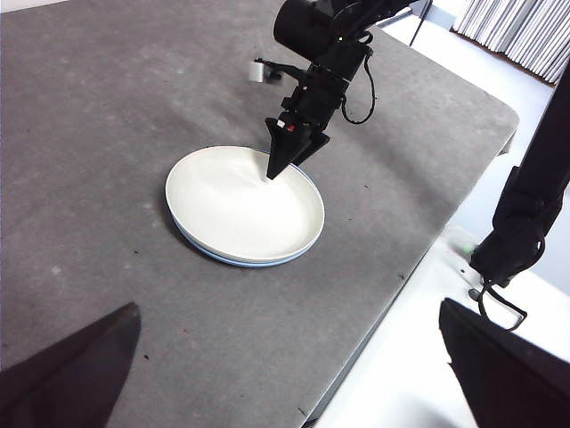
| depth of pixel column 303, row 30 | 47.2cm |
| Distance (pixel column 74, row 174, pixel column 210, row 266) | 21.2cm |
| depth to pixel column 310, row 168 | 63.1cm |
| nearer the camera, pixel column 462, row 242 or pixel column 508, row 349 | pixel column 508, row 349 |
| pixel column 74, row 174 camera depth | 50.9cm |
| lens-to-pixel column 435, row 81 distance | 91.7cm |
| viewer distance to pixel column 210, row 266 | 47.4cm |
